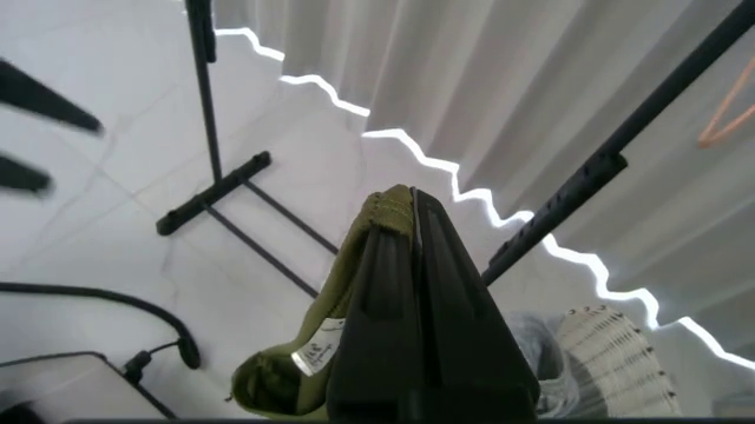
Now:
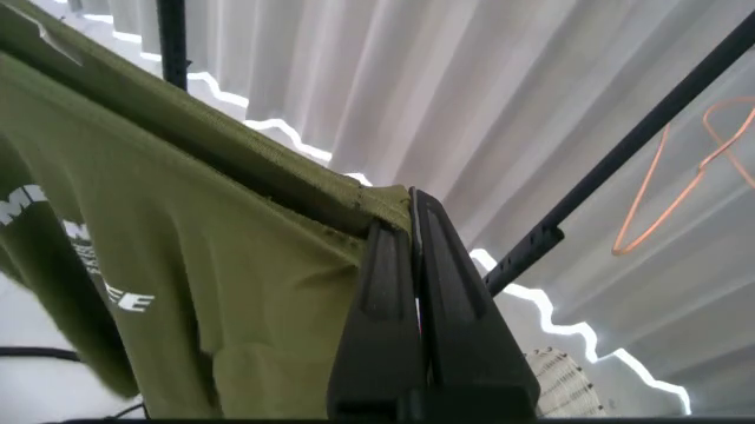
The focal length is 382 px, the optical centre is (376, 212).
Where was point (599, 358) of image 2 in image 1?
[661, 326]
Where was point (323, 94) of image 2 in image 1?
[360, 44]
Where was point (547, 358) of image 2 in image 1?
[600, 318]
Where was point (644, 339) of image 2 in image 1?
[712, 310]
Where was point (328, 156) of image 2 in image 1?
[366, 111]
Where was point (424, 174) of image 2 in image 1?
[467, 129]
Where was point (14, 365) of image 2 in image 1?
[70, 304]
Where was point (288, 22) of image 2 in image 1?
out of view
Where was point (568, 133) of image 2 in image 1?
[634, 71]
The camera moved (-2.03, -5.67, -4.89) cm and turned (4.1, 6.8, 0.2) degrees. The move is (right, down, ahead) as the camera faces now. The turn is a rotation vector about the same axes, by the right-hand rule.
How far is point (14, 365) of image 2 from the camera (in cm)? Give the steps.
Same point in image 1: (70, 304)
Lens distortion: too large to triangulate
Depth by eye ≈ 80.4 cm
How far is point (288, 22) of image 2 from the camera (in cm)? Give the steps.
Same point in image 1: out of view, so can't triangulate
Depth by eye ≈ 128.8 cm
